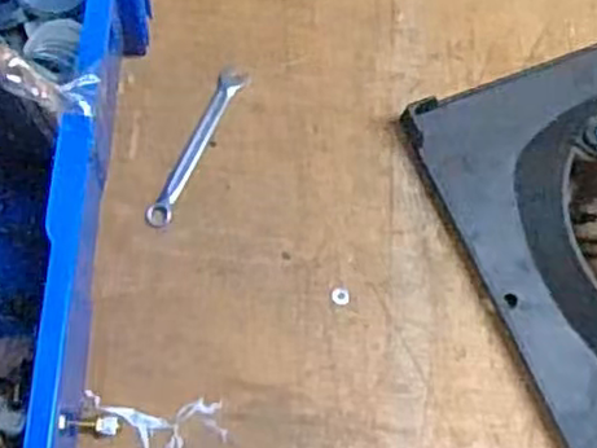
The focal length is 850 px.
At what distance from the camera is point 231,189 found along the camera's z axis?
0.613 metres

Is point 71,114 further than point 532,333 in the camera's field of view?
No

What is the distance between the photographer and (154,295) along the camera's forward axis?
58.7 centimetres

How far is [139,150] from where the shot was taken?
0.615 meters

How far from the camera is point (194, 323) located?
0.588 meters

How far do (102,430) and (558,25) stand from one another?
17.91 inches

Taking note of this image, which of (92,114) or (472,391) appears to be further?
(472,391)

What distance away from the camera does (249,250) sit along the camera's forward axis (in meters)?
0.605

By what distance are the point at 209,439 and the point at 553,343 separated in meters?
0.235

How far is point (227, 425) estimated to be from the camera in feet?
1.859

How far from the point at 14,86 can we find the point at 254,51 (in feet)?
0.776

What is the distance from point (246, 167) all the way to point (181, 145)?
5.0 cm

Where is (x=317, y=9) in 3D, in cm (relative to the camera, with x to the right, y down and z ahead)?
(1.4, -17.0, 66.4)

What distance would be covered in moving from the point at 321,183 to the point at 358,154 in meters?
0.035

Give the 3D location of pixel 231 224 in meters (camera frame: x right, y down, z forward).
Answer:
(-0.049, 0.000, 0.607)

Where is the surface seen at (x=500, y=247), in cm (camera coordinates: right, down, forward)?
(13.6, 1.5, 60.1)

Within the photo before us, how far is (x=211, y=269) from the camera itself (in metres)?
0.598

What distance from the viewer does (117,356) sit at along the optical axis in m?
0.572

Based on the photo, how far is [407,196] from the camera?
0.624 m

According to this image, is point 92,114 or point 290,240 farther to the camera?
point 290,240

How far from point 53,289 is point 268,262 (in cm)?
21.6
